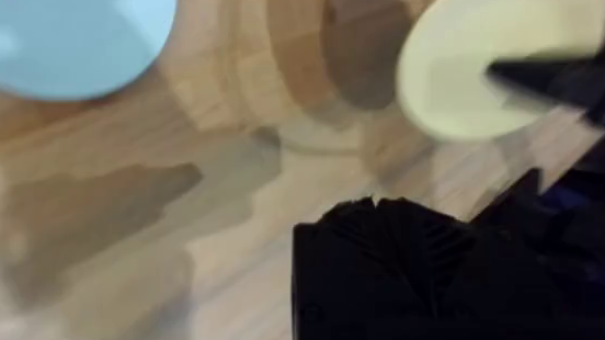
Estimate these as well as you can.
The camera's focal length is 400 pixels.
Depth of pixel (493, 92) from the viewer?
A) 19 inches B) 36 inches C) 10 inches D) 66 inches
C
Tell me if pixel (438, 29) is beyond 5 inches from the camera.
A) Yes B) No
A
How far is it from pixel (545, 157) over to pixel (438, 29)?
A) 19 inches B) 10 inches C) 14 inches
A
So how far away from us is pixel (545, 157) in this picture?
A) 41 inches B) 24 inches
B
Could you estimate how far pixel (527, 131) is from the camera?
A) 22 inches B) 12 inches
A
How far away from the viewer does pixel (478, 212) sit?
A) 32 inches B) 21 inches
B
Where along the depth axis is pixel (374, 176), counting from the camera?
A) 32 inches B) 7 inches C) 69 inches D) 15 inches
D
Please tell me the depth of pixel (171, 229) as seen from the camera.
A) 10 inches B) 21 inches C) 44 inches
A
